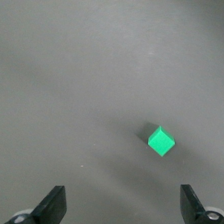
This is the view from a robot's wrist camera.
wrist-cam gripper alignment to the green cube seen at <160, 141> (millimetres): right by 55, up by 13
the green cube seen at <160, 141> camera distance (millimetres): 357
